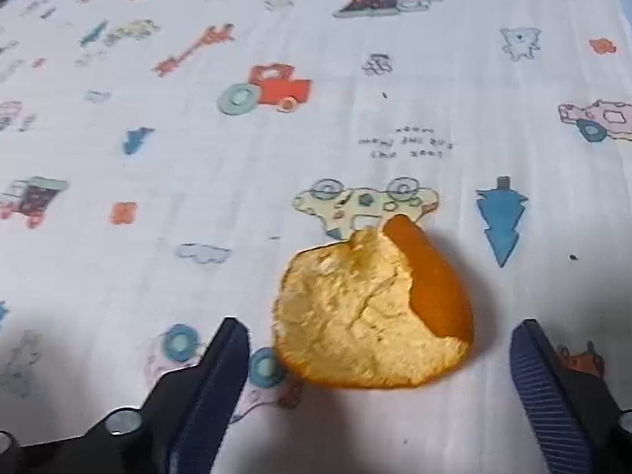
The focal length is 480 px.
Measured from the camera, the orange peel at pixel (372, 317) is 12.0cm away.
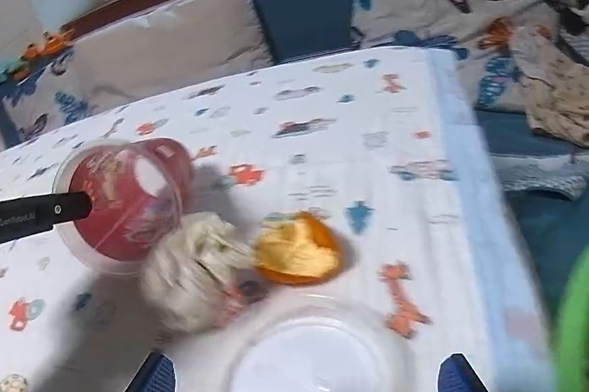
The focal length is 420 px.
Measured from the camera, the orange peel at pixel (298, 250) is 24.2cm away.
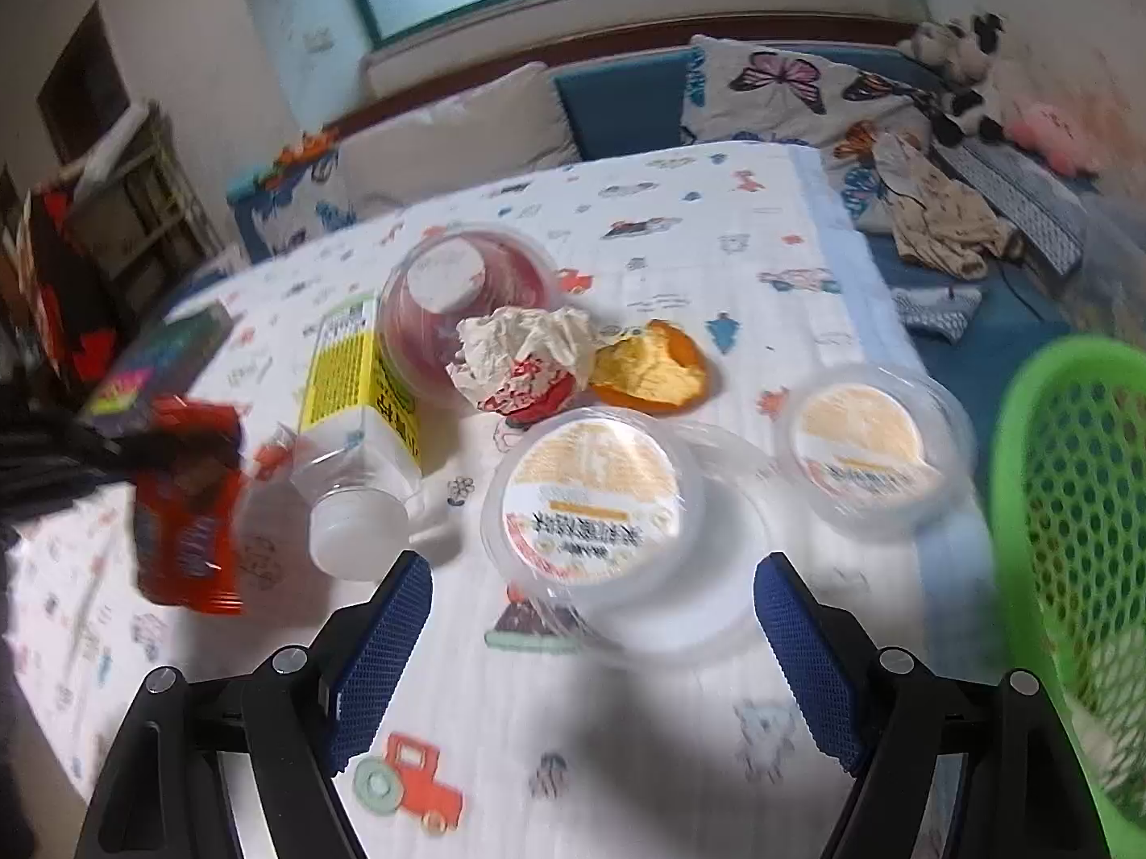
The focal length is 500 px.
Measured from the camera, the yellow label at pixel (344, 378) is 20.3cm away.
